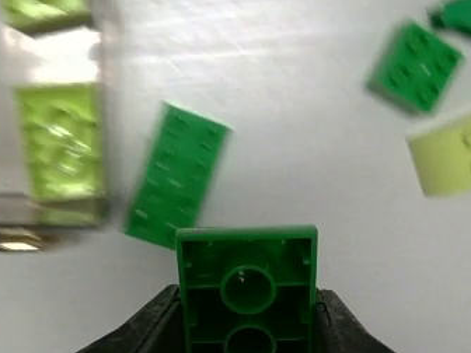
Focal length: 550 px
Between the yellow-green lego at (460, 156) and the green brick at (246, 279), what's closest to the camera? The green brick
If I drew a straight line from the green brick at (246, 279) to the dark green lego at (417, 66), how long would it be in centimeters? Round it. Approx. 16 cm
Can I get the width of the dark green lego at (417, 66) in centimeters? Round it. Approx. 3 cm
